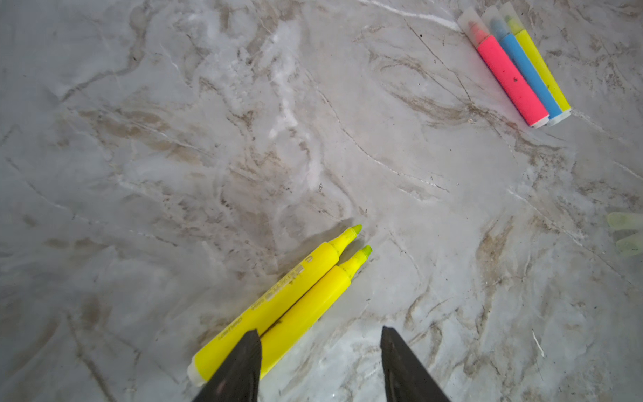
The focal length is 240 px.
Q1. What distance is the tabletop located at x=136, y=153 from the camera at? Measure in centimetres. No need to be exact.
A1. about 15 centimetres

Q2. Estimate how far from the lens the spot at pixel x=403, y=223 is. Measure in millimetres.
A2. about 180 millimetres

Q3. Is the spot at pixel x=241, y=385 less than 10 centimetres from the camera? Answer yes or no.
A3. yes

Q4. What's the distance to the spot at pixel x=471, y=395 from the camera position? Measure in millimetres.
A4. about 156 millimetres

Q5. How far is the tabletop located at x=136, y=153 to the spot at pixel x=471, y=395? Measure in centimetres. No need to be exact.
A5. about 27 centimetres

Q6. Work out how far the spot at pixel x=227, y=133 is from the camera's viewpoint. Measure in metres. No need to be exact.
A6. about 0.17 metres

